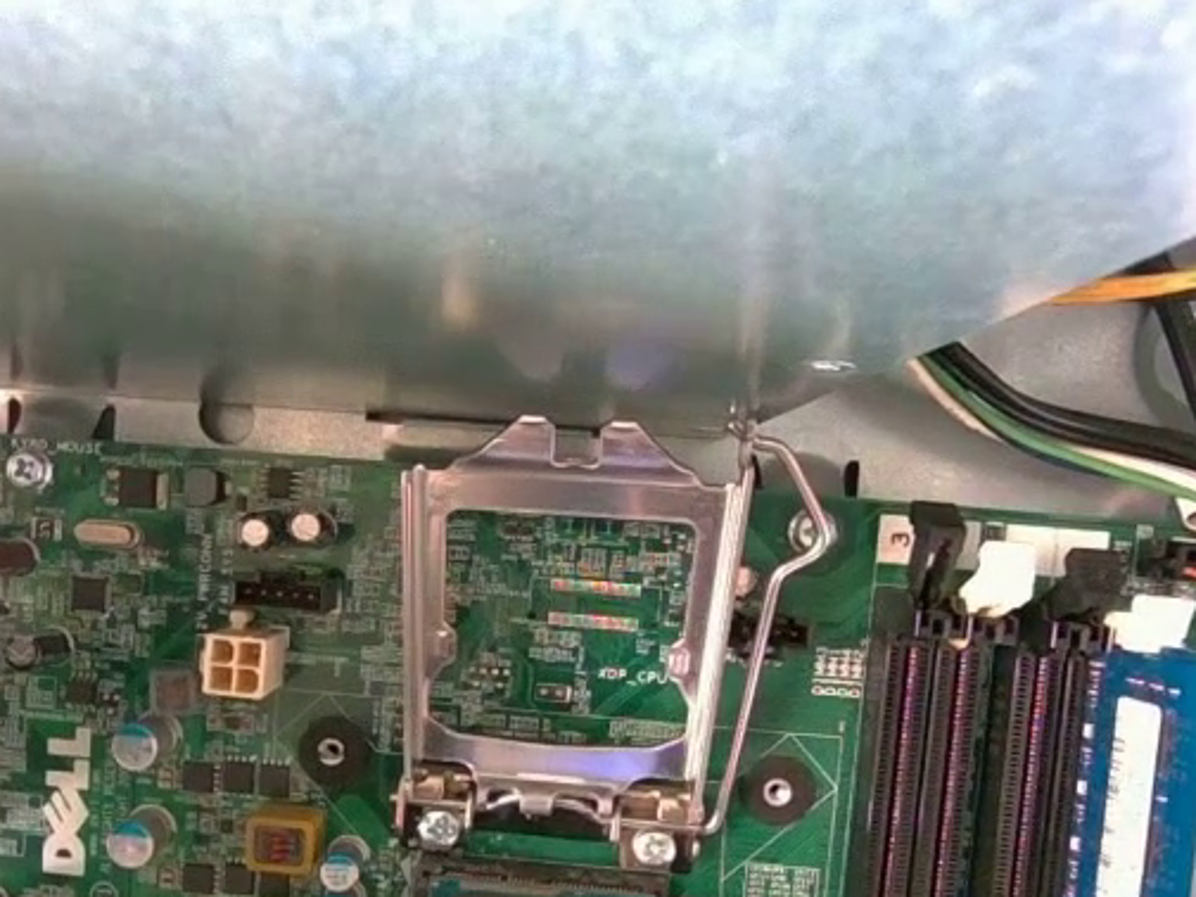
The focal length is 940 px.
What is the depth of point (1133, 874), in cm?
13.2
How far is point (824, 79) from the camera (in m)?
0.033
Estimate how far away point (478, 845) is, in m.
0.160
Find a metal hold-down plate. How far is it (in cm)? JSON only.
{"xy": [466, 774], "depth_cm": 15.4}
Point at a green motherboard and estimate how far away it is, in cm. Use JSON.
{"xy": [565, 608], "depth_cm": 15.7}
